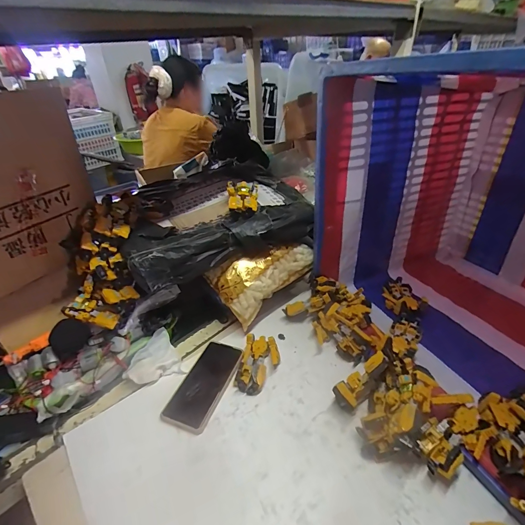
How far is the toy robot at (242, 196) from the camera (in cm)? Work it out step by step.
Edges: (228, 196), (257, 196)
Physical size parallel to the image plane ~ 6.0 cm
Size in pixels = 257 - 228 = 29 px
Focal length ~ 310 px
Depth = focal length * physical size / size in pixels = 310 * 6.0 / 29 = 64.1 cm
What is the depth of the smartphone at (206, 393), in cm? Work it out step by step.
Edges: (224, 344), (178, 427)
Physical size parallel to the image plane ~ 16.6 cm
Size in pixels = sqrt((224 - 178)**2 + (427 - 344)**2) = 95 px
Depth = focal length * physical size / size in pixels = 310 * 16.6 / 95 = 54.2 cm
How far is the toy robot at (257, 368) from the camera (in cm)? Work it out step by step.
Edges: (266, 337), (250, 395)
Physical size parallel to the image plane ~ 11.0 cm
Size in pixels = sqrt((266 - 250)**2 + (395 - 337)**2) = 60 px
Depth = focal length * physical size / size in pixels = 310 * 11.0 / 60 = 56.8 cm
